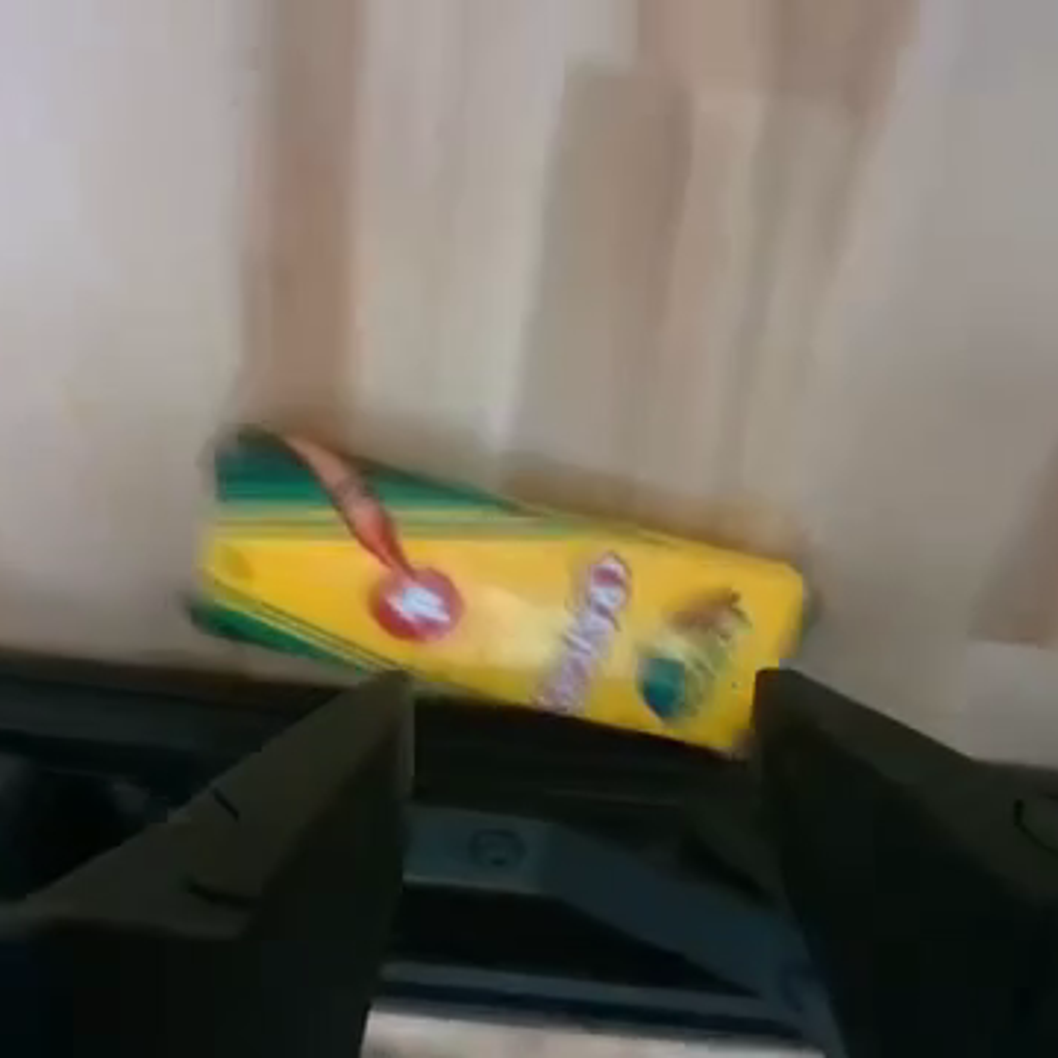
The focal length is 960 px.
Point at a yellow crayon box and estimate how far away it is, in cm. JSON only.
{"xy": [603, 621], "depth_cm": 16.0}
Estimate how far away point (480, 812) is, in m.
0.17
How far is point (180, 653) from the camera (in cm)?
17.9
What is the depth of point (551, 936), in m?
0.19
